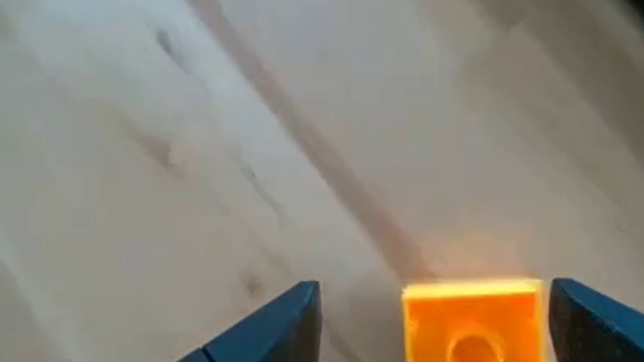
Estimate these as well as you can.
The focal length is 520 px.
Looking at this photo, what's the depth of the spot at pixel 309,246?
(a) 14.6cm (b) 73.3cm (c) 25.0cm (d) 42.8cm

(a)

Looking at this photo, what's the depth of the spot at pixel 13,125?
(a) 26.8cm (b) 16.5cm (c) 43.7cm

(b)

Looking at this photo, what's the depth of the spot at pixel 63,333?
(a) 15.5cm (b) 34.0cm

(a)

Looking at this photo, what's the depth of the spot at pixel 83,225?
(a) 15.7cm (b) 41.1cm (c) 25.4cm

(a)

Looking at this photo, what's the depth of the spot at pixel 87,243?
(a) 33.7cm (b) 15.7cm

(b)

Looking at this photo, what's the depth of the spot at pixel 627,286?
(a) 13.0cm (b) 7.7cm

(a)

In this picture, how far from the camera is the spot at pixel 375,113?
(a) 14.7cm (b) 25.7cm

(a)

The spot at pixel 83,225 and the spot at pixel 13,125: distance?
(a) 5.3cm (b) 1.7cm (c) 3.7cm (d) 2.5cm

(c)

